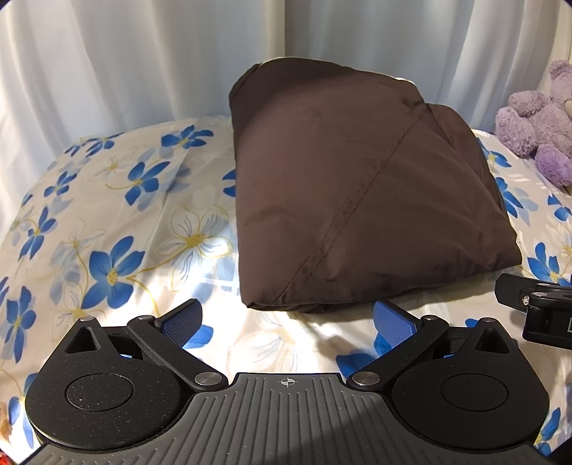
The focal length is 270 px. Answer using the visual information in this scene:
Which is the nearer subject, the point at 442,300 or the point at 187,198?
the point at 442,300

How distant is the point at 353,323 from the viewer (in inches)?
8.96

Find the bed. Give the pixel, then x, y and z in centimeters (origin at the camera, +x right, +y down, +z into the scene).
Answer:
[107, 233], at (-24.5, -0.5, 31.2)

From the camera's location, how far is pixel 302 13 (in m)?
0.387

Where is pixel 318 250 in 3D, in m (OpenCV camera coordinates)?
(0.023, 0.010, 0.192)

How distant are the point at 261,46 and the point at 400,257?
0.469 meters

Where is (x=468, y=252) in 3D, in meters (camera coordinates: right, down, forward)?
(0.146, 0.013, 0.179)

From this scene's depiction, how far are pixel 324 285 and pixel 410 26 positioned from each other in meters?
0.568

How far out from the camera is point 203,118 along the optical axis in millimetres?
493

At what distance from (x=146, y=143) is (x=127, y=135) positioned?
0.325 ft

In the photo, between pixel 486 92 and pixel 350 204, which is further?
pixel 486 92

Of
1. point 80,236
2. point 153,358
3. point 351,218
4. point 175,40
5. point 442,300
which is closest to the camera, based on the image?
point 153,358

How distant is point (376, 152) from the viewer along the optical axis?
0.211m

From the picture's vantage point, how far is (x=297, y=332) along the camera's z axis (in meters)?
0.226

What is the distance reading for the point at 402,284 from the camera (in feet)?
0.616

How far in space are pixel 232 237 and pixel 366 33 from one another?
0.491 m

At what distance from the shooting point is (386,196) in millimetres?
193

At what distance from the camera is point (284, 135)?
0.788ft

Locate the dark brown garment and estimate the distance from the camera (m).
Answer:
[358,200], 0.194 m
